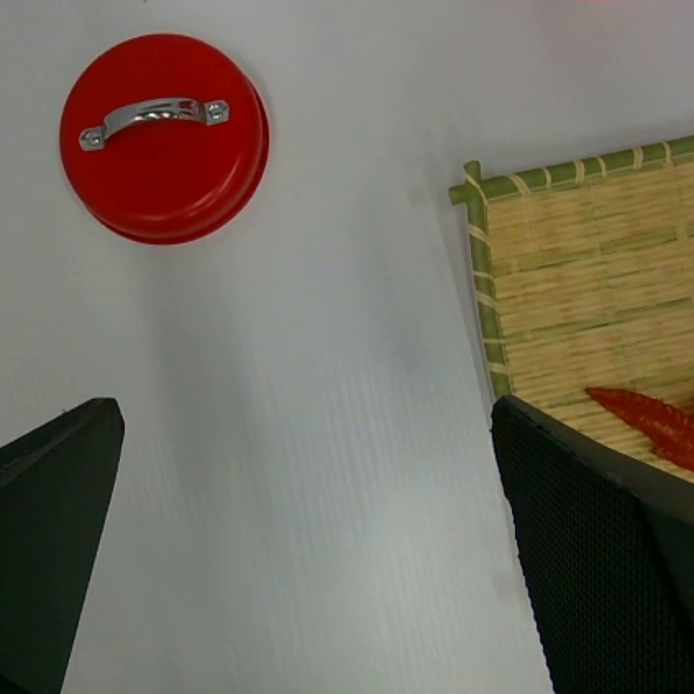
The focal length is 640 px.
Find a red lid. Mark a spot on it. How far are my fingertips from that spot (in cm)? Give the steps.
Where the fingertips would meet: at (301, 413), depth ≈ 14.9 cm
Red lid: at (166, 166), depth ≈ 31.9 cm
Ahead = object depth − fingertip depth = 31.9 − 14.9 = 17.0 cm
Right of the fingertips ≈ -6.6 cm
Down from the fingertips ≈ -10.1 cm
Total distance = √(ahead² + right² + down²) = √(17.0² + (-6.6)² + (-10.1)²) = 20.8 cm
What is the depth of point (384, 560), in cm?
31.7
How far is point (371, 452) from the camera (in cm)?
32.2
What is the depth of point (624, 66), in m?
0.325
